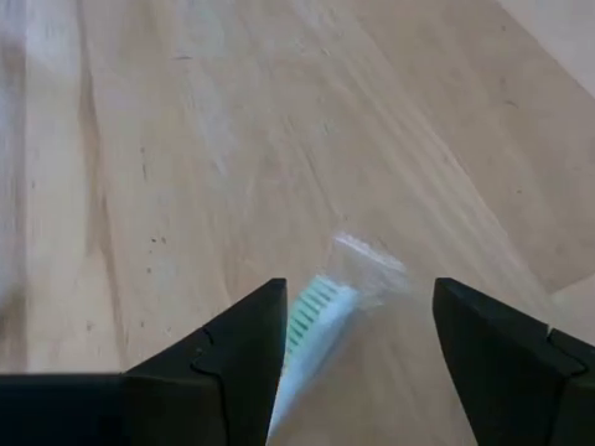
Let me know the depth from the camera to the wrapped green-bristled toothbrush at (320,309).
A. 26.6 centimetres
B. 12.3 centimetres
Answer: B. 12.3 centimetres
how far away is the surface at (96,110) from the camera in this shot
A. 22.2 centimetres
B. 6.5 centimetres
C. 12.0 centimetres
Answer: A. 22.2 centimetres
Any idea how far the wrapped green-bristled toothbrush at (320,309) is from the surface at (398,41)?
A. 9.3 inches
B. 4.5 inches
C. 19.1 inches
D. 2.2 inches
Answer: B. 4.5 inches
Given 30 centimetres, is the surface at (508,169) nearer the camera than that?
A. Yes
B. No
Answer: A. Yes
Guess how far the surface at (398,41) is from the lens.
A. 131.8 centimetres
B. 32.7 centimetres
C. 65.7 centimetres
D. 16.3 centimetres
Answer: D. 16.3 centimetres
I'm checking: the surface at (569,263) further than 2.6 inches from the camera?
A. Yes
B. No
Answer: A. Yes
